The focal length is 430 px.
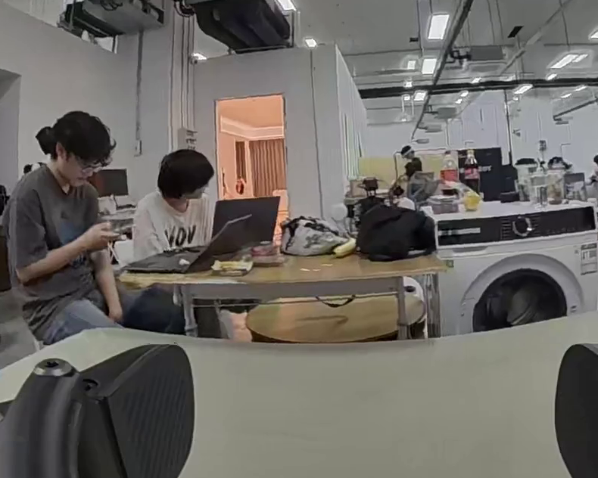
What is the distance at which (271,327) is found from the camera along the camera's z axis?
1.763 m

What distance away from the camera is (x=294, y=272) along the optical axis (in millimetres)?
1283

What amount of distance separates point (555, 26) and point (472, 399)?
9389 mm

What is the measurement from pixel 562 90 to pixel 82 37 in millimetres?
8779

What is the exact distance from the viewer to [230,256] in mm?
1392

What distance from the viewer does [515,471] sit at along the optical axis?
1.654ft

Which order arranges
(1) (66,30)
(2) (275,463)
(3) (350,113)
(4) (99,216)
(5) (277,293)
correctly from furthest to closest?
(3) (350,113)
(1) (66,30)
(4) (99,216)
(5) (277,293)
(2) (275,463)

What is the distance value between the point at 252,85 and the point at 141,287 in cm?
565.5

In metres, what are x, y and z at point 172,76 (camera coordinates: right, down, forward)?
(-1.950, -2.320, 5.964)

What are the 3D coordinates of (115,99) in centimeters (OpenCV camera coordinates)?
(-272.1, -188.9, 572.7)

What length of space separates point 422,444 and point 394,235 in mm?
805

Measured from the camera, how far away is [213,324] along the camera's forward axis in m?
1.763

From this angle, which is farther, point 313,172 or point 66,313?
point 313,172

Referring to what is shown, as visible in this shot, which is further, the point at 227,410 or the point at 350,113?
the point at 350,113

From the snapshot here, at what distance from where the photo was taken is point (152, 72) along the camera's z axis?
5.926 meters

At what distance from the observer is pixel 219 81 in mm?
6400

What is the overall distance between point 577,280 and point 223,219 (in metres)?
1.270

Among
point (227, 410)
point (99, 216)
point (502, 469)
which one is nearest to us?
point (502, 469)

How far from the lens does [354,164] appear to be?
722.0 cm

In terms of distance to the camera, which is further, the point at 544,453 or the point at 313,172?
the point at 313,172

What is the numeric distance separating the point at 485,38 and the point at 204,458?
31.382 feet

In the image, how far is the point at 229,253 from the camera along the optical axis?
1419mm

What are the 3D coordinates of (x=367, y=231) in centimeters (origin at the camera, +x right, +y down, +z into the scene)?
(22.4, -2.4, 140.9)
